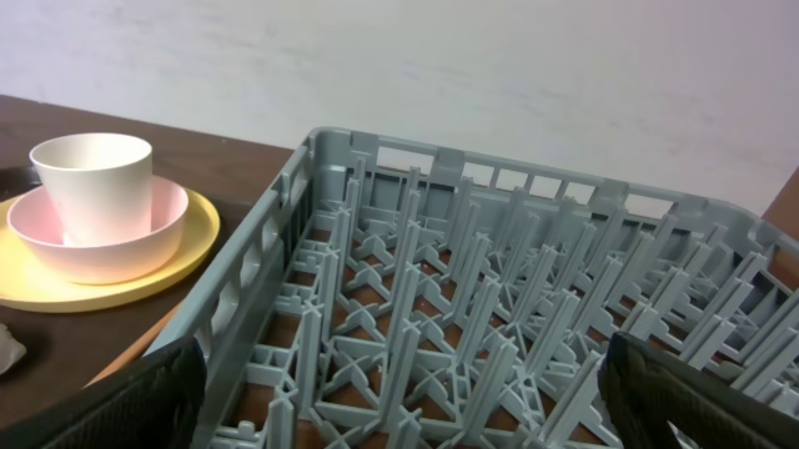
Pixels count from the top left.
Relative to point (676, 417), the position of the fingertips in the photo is higher.
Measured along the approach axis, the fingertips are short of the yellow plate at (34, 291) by 175 mm.
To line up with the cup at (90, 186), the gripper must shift left.
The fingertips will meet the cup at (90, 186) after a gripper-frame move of 221 mm left, 25 mm down and 199 mm forward.
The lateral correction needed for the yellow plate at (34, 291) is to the left.
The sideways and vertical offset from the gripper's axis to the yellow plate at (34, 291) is 268 mm left and 98 mm down.
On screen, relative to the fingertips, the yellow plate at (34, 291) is higher.
